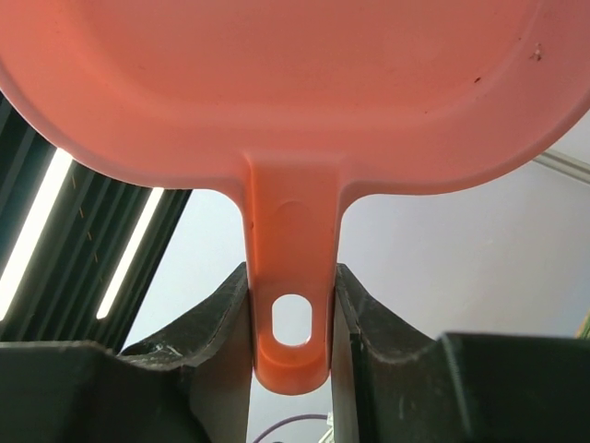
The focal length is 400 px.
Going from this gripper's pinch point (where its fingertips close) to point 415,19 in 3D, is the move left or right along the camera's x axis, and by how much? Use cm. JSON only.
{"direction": "right", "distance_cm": 3.8}

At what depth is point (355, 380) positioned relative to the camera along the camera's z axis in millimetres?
67

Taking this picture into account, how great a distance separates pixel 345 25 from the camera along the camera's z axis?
10.3cm

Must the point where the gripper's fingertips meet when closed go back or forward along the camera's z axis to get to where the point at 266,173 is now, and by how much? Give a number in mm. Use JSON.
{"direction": "back", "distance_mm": 48}

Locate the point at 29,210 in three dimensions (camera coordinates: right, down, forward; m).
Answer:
(-1.570, -0.063, 2.305)

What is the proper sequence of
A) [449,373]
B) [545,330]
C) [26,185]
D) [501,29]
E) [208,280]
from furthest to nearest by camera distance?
[26,185], [208,280], [545,330], [501,29], [449,373]

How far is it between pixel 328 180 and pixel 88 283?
3337 millimetres

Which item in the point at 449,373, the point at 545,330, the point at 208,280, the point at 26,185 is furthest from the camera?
the point at 26,185

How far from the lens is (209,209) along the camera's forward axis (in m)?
1.03

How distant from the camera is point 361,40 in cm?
10.4

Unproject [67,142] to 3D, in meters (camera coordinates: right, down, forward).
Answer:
(-0.054, -0.019, 0.094)

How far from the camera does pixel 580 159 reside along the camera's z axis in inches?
32.87

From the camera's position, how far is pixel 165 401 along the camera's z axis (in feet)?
0.16

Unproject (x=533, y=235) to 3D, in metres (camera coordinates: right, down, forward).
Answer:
(0.528, 0.032, 0.873)

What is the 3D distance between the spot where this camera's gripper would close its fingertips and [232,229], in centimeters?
87.2

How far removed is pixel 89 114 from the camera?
3.94 inches

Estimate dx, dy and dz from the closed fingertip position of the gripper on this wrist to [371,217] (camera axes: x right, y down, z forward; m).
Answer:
(0.194, -0.027, 0.819)

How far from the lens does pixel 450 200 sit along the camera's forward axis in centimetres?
92.3

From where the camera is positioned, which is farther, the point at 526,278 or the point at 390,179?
the point at 526,278

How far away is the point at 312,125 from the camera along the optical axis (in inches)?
4.32

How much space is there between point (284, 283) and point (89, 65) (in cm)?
7.9

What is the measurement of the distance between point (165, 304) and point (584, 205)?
1022mm

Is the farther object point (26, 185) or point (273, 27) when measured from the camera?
point (26, 185)

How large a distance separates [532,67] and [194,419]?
0.11m

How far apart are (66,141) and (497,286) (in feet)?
3.14

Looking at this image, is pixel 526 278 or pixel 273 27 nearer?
pixel 273 27

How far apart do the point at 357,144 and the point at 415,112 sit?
0.02 meters
